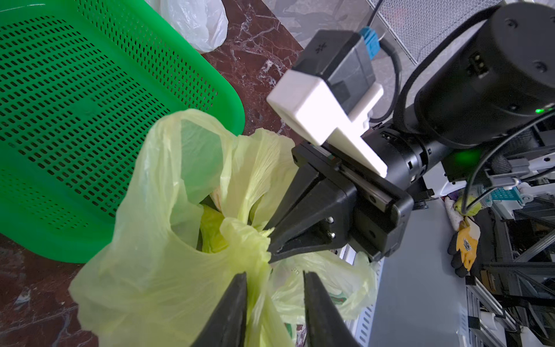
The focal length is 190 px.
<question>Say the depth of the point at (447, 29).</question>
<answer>0.460 m</answer>
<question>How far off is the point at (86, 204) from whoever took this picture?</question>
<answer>0.245 m</answer>
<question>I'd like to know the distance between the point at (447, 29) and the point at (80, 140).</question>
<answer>0.754 m</answer>
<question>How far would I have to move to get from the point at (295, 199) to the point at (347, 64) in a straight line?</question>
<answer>0.090 m</answer>
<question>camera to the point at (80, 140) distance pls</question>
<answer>0.264 m</answer>
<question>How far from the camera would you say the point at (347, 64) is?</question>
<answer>0.088 m</answer>
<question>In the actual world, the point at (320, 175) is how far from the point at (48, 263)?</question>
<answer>0.312 m</answer>
